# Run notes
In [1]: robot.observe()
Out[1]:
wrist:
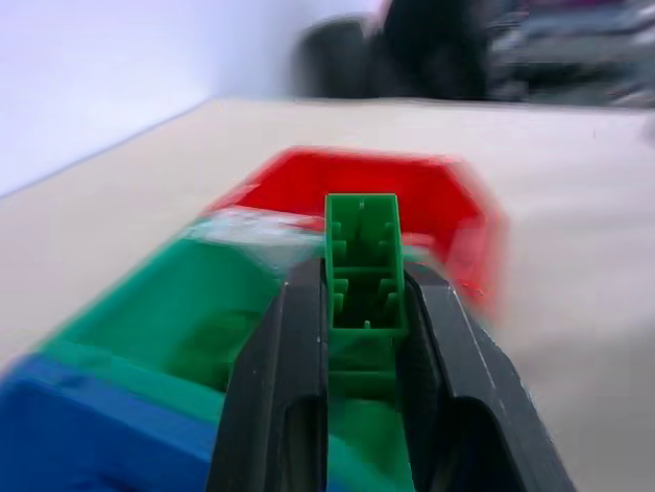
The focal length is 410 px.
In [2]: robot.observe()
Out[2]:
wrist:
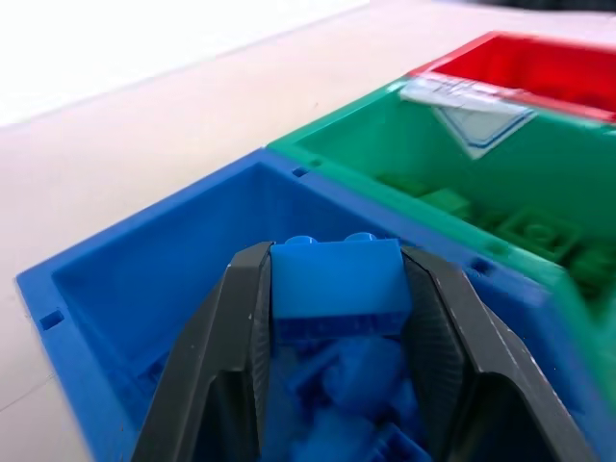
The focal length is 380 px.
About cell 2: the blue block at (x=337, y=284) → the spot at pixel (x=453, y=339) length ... 3.1 centimetres
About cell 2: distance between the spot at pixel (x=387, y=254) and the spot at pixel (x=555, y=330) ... 5.9 centimetres
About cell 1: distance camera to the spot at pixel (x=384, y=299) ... 8.4 centimetres
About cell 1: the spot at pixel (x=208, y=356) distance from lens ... 22.7 centimetres
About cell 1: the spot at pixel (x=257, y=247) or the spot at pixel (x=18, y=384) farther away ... the spot at pixel (x=257, y=247)
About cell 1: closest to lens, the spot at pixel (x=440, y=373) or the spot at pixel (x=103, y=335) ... the spot at pixel (x=440, y=373)
